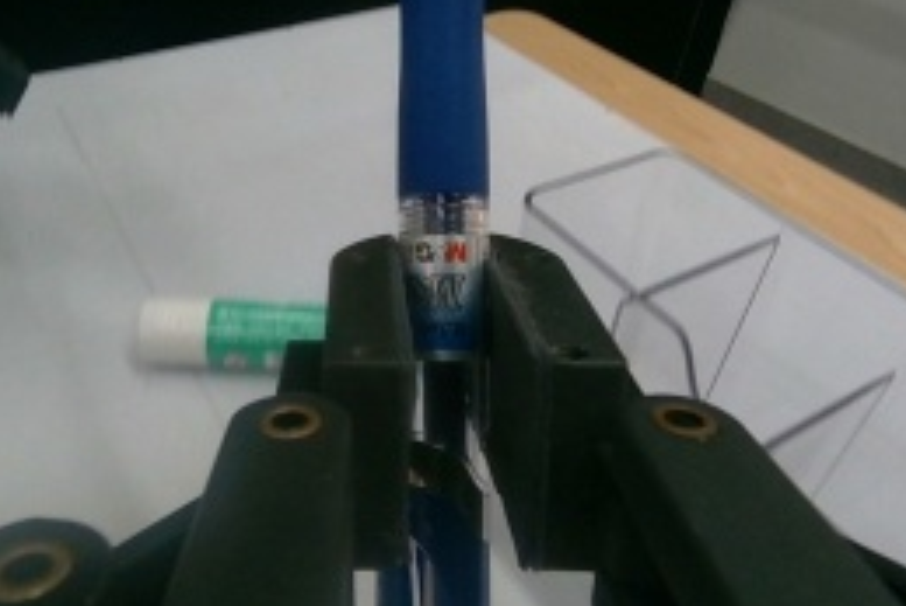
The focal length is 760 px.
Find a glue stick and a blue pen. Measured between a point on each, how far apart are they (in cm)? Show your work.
Glue stick: pixel (222, 334), depth ≈ 27.7 cm
Blue pen: pixel (459, 75), depth ≈ 9.8 cm
Gap in the image plane ≈ 8.4 cm
Depth gap = 27.7 - 9.8 = 17.9 cm
Straight-line distance = sqrt(gap in the image plane^2 + depth gap^2) = sqrt(8.4^2 + 17.9^2) = 19.8 cm
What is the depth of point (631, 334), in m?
0.185
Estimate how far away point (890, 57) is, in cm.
145.8
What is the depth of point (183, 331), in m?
0.277
